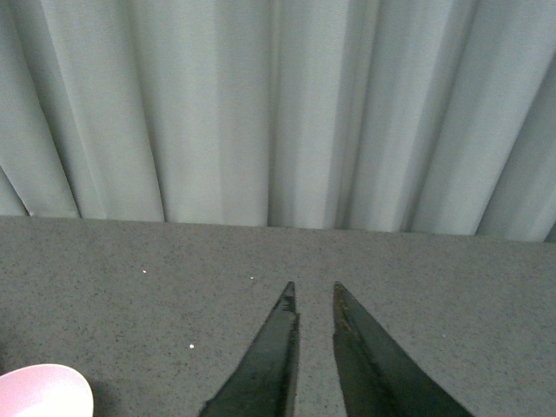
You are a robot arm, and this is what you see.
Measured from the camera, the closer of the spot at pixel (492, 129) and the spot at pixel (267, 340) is the spot at pixel (267, 340).
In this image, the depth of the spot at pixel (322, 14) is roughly 41.4 cm.
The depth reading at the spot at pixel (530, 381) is 37.0 cm.
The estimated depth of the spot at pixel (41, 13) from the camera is 42.5 cm.
